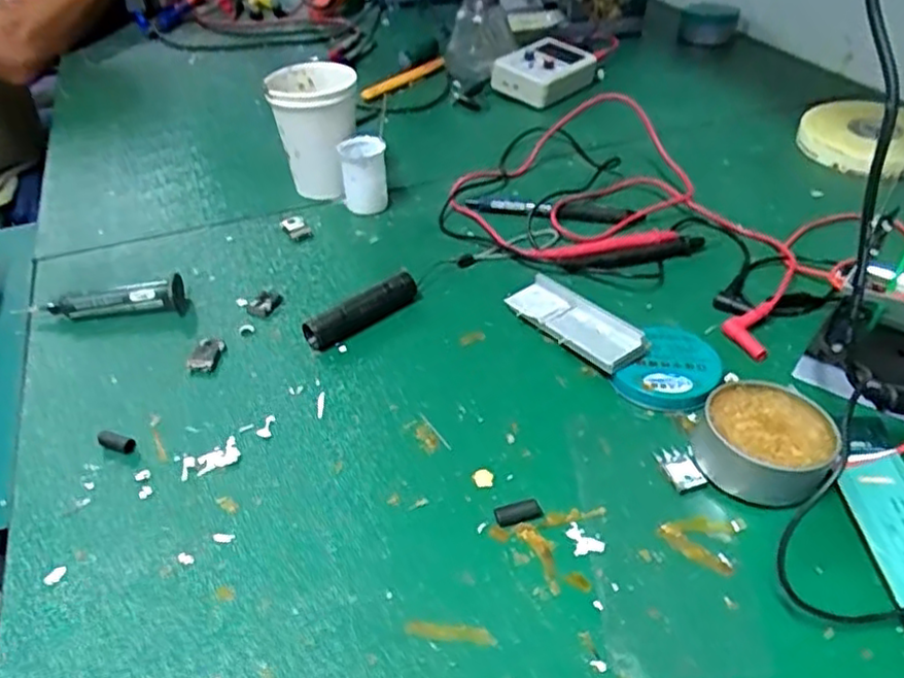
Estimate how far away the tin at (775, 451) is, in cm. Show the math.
Opposite edges: (690, 445), (842, 445)
True span ≈ 7.9 cm
Apparent span = 842 − 690 = 152 px
Focal length ≈ 710 px
Distance = focal length × true span / apparent span = 710 × 7.9 / 152 = 36.9 cm
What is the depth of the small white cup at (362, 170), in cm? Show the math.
Opposite edges: (359, 135), (369, 215)
True span ≈ 6.6 cm
Apparent span = √((369 − 359)² + (215 − 135)²) = 81 px
Distance = focal length × true span / apparent span = 710 × 6.6 / 81 = 57.9 cm
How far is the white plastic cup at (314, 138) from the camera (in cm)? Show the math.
Opposite edges: (310, 61), (310, 200)
True span ≈ 11.7 cm
Apparent span = 200 − 61 = 139 px
Distance = focal length × true span / apparent span = 710 × 11.7 / 139 = 59.8 cm
